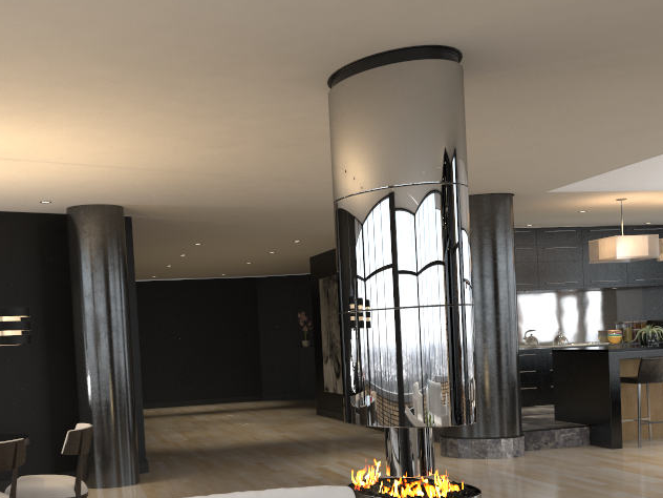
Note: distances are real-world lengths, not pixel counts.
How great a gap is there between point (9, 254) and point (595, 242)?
20.9 ft

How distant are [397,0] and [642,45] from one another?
1546mm

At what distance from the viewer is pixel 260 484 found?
848 centimetres

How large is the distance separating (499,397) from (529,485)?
6.06 ft

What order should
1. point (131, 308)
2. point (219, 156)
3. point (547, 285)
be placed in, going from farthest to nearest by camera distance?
1. point (547, 285)
2. point (131, 308)
3. point (219, 156)

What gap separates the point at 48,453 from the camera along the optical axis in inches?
355

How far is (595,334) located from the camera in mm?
14151

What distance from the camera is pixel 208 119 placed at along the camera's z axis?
586 cm

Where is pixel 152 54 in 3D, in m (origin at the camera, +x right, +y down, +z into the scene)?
(-0.85, -0.91, 4.52)

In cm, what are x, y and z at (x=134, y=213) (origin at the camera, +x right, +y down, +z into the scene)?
(-205, -36, 975)

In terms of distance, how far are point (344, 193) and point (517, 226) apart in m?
8.52

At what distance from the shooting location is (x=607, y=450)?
9736 mm

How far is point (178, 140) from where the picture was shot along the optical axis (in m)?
6.40

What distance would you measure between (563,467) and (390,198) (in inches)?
199

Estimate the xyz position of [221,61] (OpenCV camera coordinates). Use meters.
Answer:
(-0.54, -0.91, 4.71)

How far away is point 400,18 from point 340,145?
2.88 feet

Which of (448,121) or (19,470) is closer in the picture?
(448,121)

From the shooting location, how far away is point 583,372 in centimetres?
1033

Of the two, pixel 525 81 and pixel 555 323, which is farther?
pixel 555 323

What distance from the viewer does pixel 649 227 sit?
1378 centimetres

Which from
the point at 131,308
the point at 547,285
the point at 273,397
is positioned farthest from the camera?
the point at 273,397

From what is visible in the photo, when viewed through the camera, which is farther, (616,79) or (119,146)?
(119,146)

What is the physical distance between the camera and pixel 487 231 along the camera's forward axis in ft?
31.8
